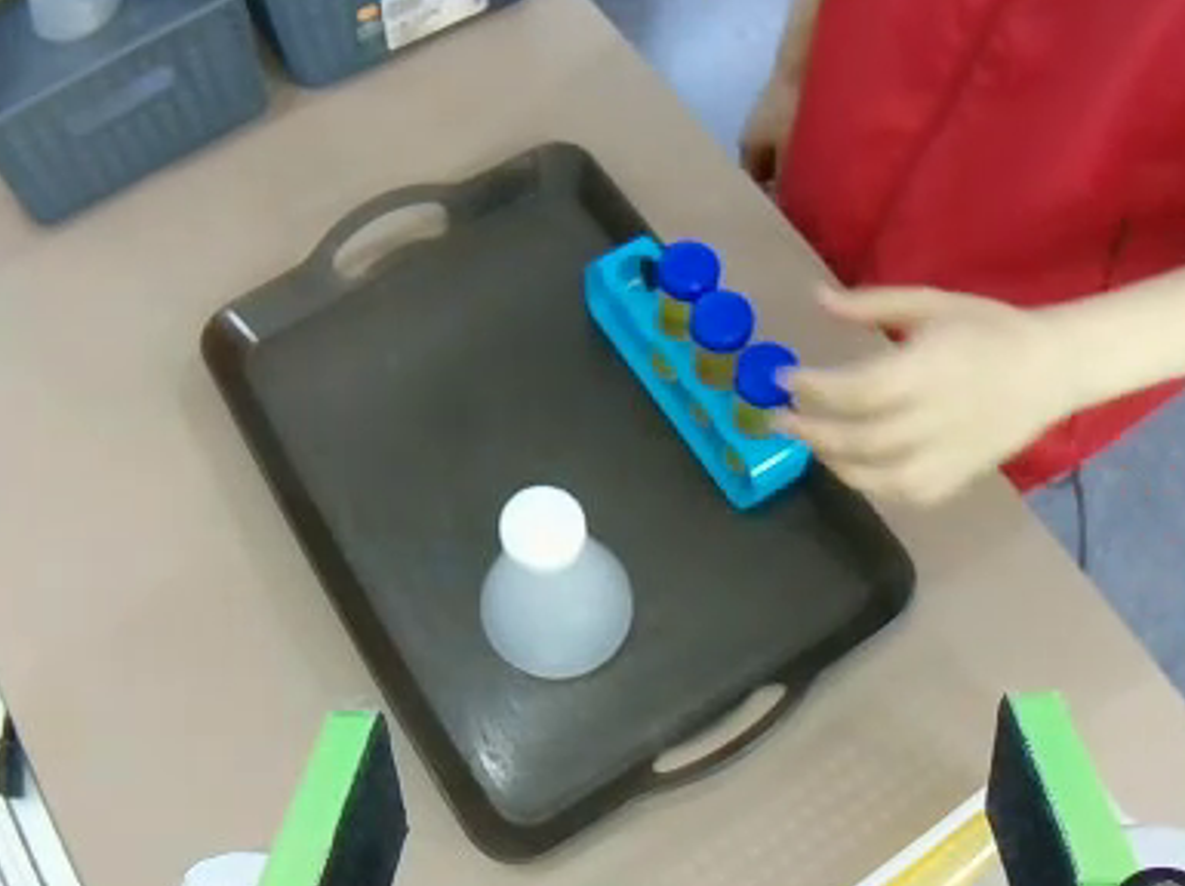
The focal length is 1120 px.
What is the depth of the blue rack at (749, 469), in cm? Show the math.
Actual size ≈ 17.3 cm
Opposite edges: (606, 255), (778, 491)
Apparent size = √((778 − 606)² + (491 − 255)²) = 292 px
Depth = focal length × actual size ÷ apparent size = 1120 × 17.3 ÷ 292 = 66.4 cm
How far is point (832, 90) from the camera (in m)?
0.693
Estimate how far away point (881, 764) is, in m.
0.592
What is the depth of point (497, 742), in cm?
58.5
